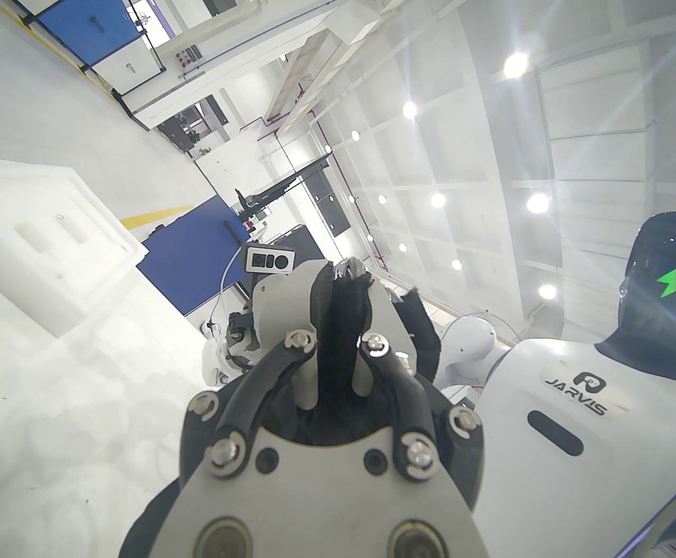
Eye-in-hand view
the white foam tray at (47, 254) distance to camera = 0.28 m
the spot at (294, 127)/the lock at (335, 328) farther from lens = The spot at (294, 127)
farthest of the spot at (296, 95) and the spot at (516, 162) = The spot at (296, 95)
